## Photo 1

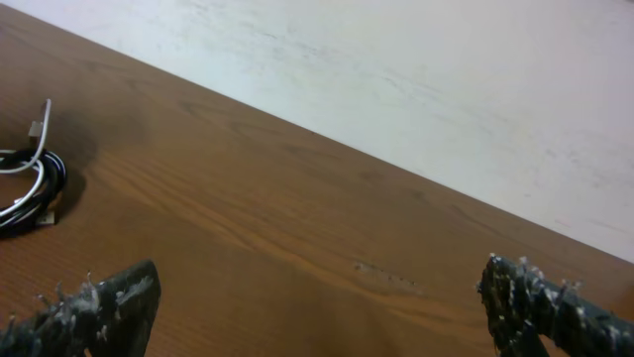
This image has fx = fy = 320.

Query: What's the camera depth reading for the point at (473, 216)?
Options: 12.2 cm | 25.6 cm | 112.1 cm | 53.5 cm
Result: 53.5 cm
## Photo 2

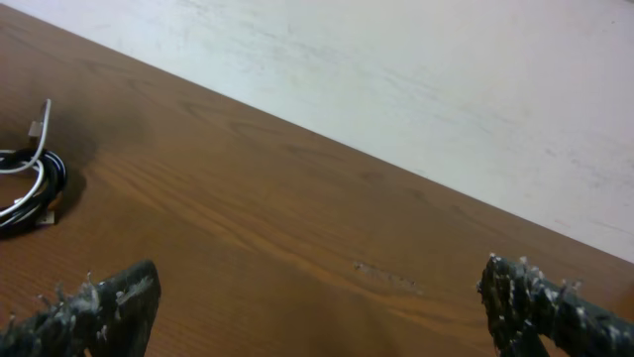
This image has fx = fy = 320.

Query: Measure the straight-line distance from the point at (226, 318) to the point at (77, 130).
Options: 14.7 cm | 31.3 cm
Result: 31.3 cm
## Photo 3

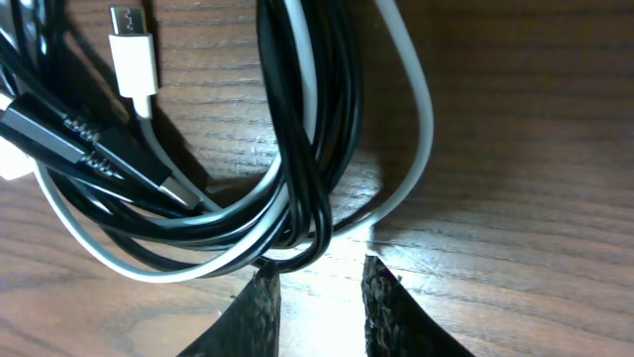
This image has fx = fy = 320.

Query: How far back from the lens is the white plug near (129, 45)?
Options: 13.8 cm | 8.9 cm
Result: 8.9 cm
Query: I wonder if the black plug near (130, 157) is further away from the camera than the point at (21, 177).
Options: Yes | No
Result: No
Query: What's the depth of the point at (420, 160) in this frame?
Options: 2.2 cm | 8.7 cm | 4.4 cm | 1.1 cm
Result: 8.7 cm
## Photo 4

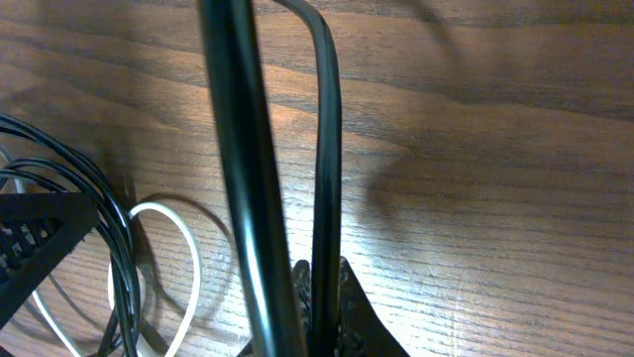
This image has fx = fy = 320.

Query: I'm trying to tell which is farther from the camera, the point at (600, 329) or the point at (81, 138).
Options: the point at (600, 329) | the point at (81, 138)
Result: the point at (81, 138)
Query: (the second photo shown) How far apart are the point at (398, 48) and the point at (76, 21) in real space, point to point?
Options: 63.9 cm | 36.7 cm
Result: 63.9 cm
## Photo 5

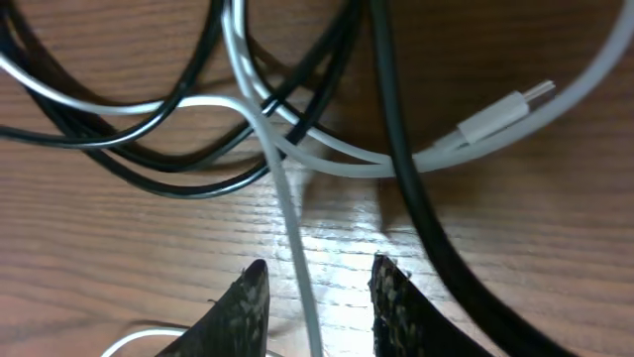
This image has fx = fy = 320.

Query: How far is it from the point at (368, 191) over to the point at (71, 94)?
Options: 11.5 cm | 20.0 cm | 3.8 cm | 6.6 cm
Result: 11.5 cm
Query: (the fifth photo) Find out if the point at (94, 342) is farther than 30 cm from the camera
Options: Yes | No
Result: No
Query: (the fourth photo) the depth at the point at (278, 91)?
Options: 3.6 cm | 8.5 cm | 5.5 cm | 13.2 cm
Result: 13.2 cm
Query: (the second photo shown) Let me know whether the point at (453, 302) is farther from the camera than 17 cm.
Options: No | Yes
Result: Yes
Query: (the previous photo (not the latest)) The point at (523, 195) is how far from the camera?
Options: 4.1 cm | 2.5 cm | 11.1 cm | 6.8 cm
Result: 11.1 cm
